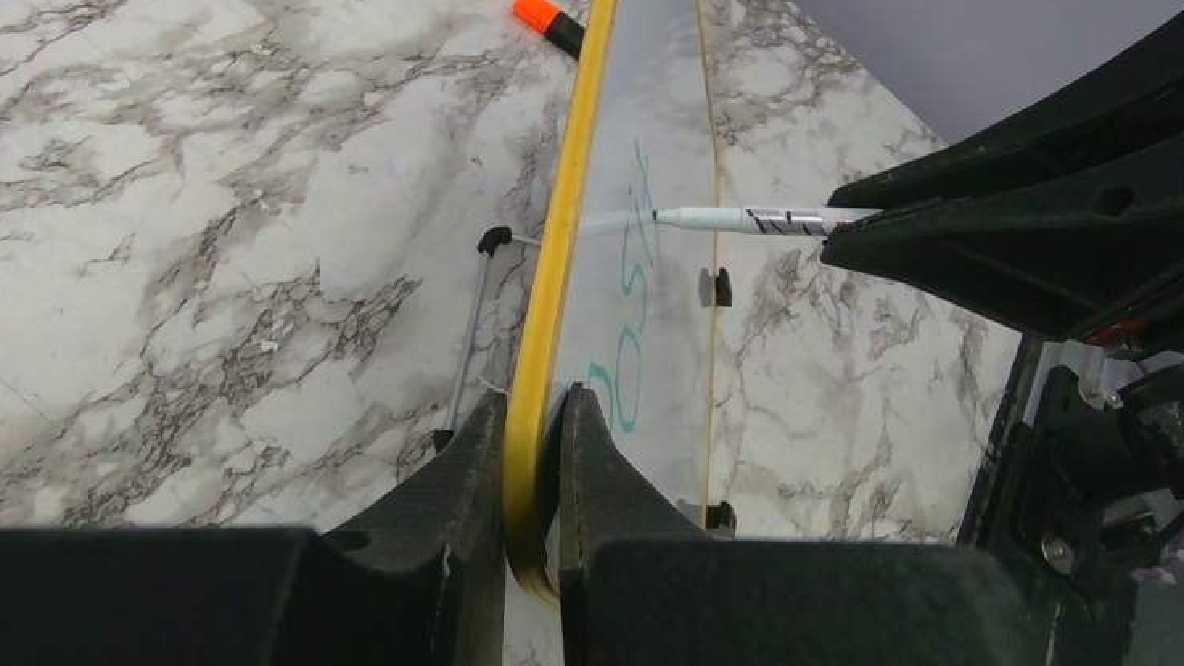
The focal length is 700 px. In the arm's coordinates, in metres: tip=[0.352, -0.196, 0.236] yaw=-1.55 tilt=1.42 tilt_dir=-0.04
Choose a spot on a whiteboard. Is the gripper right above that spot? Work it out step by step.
Whiteboard: at (628, 325)
Going straight down, the gripper lands at: (537, 407)
Offset right in the picture: about 0.037 m
Offset up in the picture: about 0.042 m
Picture right, in the arm's axes = (cos(yaw), sin(yaw)) = (cos(-1.55), sin(-1.55)) = (0.021, -1.000)
Picture up, in the arm's axes = (-sin(yaw), cos(yaw)) = (1.000, 0.021)
Move = offset right * picture right + offset up * picture up = 0.037 * (0.021, -1.000) + 0.042 * (1.000, 0.021) = (0.043, -0.036) m
New position = tip + move = (0.352, -0.196) + (0.043, -0.036) = (0.395, -0.232) m
Length of the move = sqrt(0.043^2 + (-0.036)^2) = 0.056 m
Lined up (within 0.02 m)? 0.056 >= 0.02, so no
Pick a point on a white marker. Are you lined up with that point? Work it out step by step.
White marker: at (761, 221)
Going straight down, the gripper lands at: (537, 407)
Offset right in the picture: about 0.086 m
Offset up in the picture: about 0.089 m
Picture right, in the arm's axes = (cos(yaw), sin(yaw)) = (cos(-1.55), sin(-1.55)) = (0.021, -1.000)
Picture up, in the arm's axes = (-sin(yaw), cos(yaw)) = (1.000, 0.021)
Move = offset right * picture right + offset up * picture up = 0.086 * (0.021, -1.000) + 0.089 * (1.000, 0.021) = (0.091, -0.084) m
New position = tip + move = (0.352, -0.196) + (0.091, -0.084) = (0.443, -0.280) m
Length of the move = sqrt(0.091^2 + (-0.084)^2) = 0.124 m
Lined up (within 0.02 m)? 0.124 >= 0.02, so no
